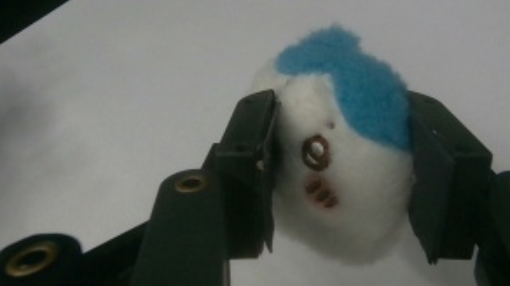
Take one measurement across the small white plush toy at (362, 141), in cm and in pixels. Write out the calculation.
Actual span ≈ 3.2 cm
Edge pixels: (280, 156), (407, 134)
Span in pixels = √((407 − 280)² + (156 − 134)²) = 129 px
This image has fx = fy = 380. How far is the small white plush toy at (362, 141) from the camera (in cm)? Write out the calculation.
Depth = focal length × actual span / span in pixels = 380 × 3.2 / 129 = 9.4 cm
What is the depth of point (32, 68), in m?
0.341
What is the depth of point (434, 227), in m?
0.080
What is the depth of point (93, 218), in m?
0.227
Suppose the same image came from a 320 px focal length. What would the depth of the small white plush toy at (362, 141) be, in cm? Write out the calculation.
Depth = focal length × actual span / span in pixels = 320 × 3.2 / 129 = 7.9 cm
